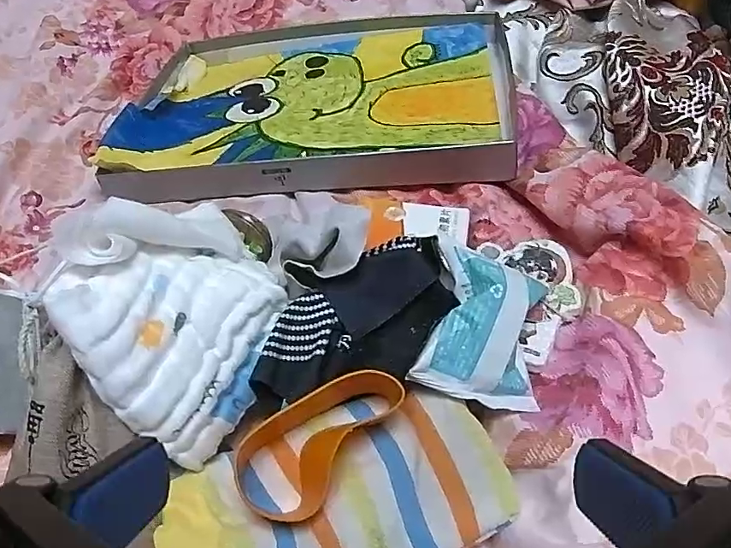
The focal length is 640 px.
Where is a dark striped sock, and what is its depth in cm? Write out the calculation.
Position in the image: (356, 330)
Edges: (264, 343), (455, 294)
Size in pixels = √((455 - 264)² + (343 - 294)²) = 197 px
Physical size ≈ 10.6 cm
Depth = focal length · physical size / size in pixels = 640 · 10.6 / 197 = 34.4 cm
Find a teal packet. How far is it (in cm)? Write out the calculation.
Position in the image: (480, 338)
Edges: (468, 400), (500, 263)
Size in pixels = √((500 - 468)² + (400 - 263)²) = 141 px
Physical size ≈ 7.4 cm
Depth = focal length · physical size / size in pixels = 640 · 7.4 / 141 = 33.6 cm
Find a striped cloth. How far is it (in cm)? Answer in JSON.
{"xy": [356, 518], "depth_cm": 29.9}
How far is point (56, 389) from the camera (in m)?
0.29
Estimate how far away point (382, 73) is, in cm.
61.3
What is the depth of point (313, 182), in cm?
49.2
